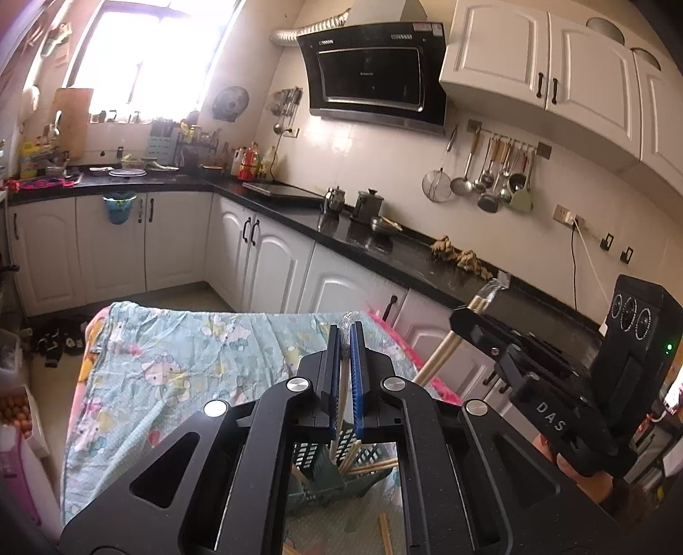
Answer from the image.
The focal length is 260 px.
Prompt: depth of the surface at (347, 179)
Answer in inches. Answer in JSON.
Response: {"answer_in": 58.3}

Prompt: What is the direct line distance between the surface at (448, 366) and the surface at (232, 95) (inches)? Answer in JSON.
Response: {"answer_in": 84.8}

Prompt: Where along the depth axis is the surface at (470, 191), counting from the camera (inches)? Answer in JSON.
Response: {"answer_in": 43.0}

Prompt: What's the distance from my viewpoint to the surface at (160, 260) (inches)? Answer in JSON.
Response: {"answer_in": 48.9}

Prompt: Please compare the surface at (232, 95) and the surface at (325, 295) and say which is nearer to the camera. Answer in JSON.
Response: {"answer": "surface at (325, 295)"}

Prompt: the depth at the surface at (453, 194) (inches)? Answer in JSON.
Response: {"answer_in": 45.2}

